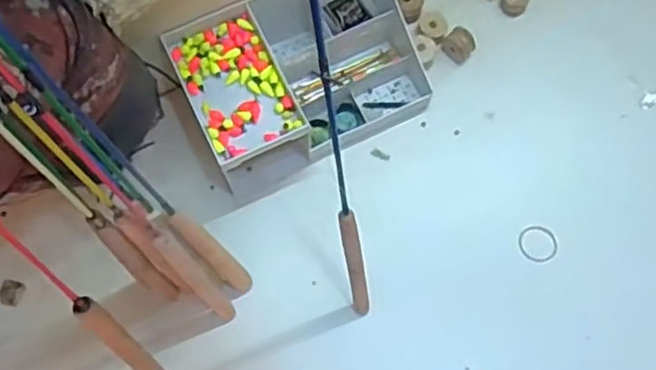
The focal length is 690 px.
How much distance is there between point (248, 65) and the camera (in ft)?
2.146

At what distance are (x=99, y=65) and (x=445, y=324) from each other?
0.399m

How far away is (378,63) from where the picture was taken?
0.744 meters

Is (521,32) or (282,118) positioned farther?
(521,32)

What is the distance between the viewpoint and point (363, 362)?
674 millimetres

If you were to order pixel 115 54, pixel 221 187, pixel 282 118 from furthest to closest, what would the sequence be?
pixel 221 187
pixel 282 118
pixel 115 54

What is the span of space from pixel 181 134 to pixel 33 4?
32.5 cm

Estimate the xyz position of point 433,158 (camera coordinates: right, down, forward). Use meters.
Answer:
(0.109, -0.027, 0.718)

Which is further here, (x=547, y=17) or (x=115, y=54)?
(x=547, y=17)

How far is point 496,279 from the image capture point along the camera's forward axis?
68.5 cm

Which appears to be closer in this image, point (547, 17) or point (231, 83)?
point (231, 83)

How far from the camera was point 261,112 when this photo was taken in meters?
0.642

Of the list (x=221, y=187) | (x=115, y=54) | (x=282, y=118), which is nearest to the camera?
(x=115, y=54)

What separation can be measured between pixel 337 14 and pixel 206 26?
0.427 ft

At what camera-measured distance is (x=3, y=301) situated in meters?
0.671

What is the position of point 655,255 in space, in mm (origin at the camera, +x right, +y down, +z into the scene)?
(329, 71, 696)

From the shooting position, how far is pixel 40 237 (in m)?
0.699

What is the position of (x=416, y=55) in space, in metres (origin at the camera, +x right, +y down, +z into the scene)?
(0.090, -0.132, 0.712)

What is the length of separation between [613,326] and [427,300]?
18.0 centimetres

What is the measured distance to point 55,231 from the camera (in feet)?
2.316

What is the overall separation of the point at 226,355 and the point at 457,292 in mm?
237

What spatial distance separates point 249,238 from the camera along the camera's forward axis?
677mm

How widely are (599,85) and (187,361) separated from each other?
511 mm
